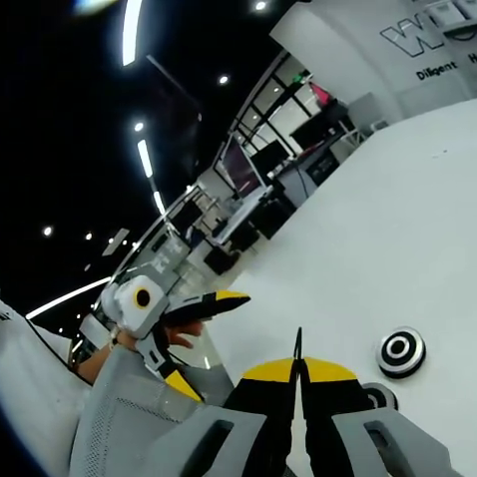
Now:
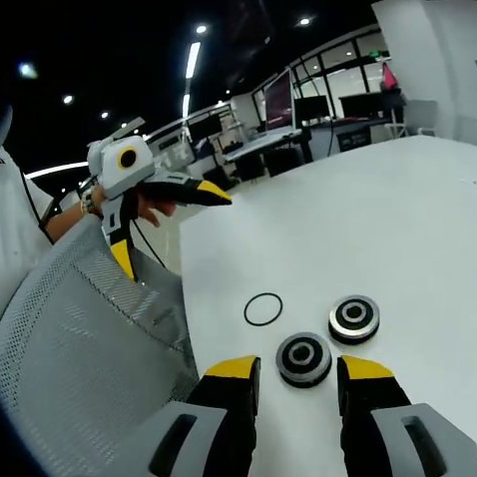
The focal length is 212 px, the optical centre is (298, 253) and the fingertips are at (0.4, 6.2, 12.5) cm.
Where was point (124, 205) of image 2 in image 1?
[156, 340]
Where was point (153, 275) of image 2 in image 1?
[207, 383]
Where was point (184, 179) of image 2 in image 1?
[199, 297]
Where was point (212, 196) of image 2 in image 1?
[231, 300]
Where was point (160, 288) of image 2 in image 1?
[216, 389]
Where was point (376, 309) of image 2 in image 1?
[416, 333]
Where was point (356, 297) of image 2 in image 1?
[394, 332]
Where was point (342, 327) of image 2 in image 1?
[393, 366]
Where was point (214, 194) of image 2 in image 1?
[232, 297]
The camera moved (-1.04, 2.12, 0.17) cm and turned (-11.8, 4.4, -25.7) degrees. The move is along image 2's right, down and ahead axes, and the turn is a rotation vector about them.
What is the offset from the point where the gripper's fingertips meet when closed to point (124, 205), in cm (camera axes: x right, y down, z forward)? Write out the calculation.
In image 1: (156, 340)
Lens distortion: too large to triangulate
Depth by eye ~ 18.2 cm
Right of the camera ~ -20.7 cm
Down from the camera ~ -5.7 cm
From the fingertips = (right, down, depth) - fingertips = (-20.7, -5.7, 18.2) - (0.4, 6.2, 12.5) = (-21.1, -11.9, 5.7) cm
Between the fingers? no
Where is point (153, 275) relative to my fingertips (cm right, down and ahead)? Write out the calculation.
In image 1: (207, 383)
Lens distortion: too large to triangulate
Depth by eye ~ 26.8 cm
Right of the camera ~ -22.4 cm
Down from the camera ~ 3.5 cm
From the fingertips = (right, down, depth) - fingertips = (-22.4, 3.5, 26.8) - (0.4, 6.2, 12.5) = (-22.8, -2.7, 14.3) cm
Between the fingers? no
